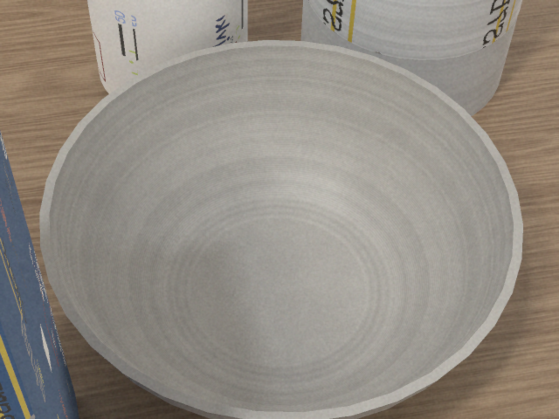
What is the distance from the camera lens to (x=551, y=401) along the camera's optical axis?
335mm

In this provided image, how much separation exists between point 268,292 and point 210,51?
9.0 cm

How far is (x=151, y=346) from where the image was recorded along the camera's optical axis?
32.6 cm

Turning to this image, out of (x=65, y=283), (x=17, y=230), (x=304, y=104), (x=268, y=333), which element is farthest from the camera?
(x=304, y=104)

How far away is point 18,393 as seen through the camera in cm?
16.9

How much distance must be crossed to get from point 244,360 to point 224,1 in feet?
0.434

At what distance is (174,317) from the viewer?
1.132 feet

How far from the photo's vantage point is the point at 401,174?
36.6cm

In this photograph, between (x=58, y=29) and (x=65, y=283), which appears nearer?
(x=65, y=283)

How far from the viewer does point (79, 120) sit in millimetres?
409

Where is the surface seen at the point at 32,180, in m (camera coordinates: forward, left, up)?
(0.388, 0.096, 0.011)

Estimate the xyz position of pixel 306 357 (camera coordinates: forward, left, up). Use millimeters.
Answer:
(338, -9, -50)

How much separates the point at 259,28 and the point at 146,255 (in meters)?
0.140

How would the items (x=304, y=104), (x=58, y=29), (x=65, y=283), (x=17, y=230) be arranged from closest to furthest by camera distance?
(x=17, y=230) → (x=65, y=283) → (x=304, y=104) → (x=58, y=29)

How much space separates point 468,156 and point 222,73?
9.4cm

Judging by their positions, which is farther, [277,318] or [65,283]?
[277,318]

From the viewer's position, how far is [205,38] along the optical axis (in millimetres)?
375

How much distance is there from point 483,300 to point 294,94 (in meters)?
0.111

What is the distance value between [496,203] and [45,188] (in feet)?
0.481

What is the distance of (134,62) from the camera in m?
0.382

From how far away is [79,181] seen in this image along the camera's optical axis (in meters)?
0.335

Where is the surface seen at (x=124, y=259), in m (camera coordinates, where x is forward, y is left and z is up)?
(0.346, 0.054, -0.017)
